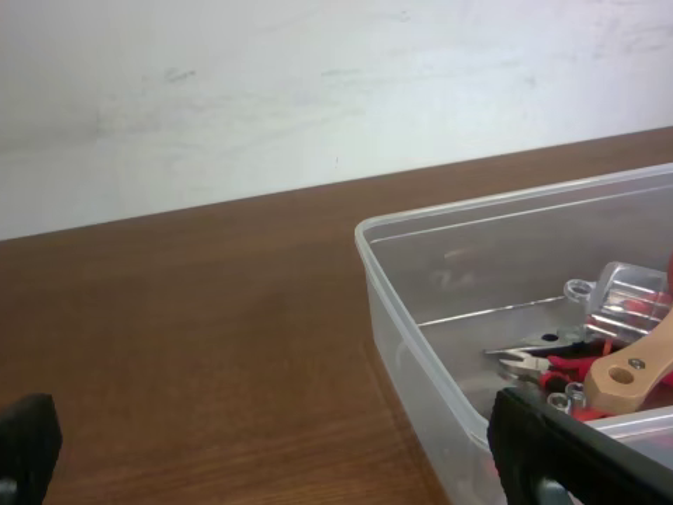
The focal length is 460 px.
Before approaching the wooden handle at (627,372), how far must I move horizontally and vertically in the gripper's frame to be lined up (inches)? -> 7.4 inches right / 3.6 inches down
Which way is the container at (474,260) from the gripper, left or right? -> right
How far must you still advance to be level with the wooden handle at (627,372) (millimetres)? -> 119 millimetres
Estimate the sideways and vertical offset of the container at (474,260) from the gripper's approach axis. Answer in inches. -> 5.8 inches right / 3.2 inches down
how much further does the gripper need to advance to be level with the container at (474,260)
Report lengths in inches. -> 9.0 inches
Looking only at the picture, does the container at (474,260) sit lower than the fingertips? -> no
